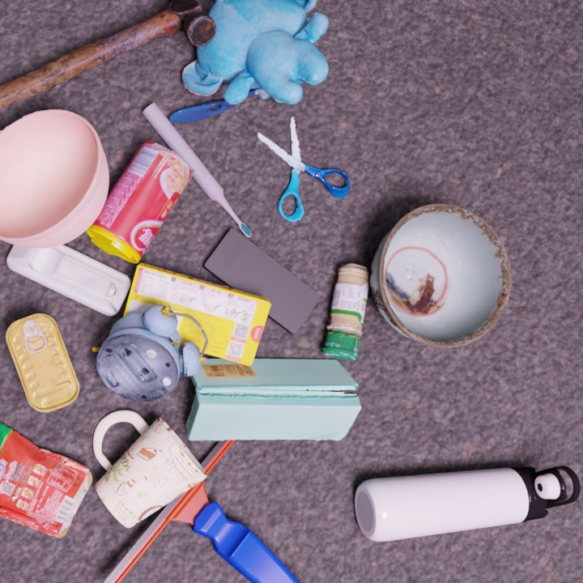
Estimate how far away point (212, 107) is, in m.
0.86
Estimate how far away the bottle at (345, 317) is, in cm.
86.5
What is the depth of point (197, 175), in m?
0.84
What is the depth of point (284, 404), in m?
0.79
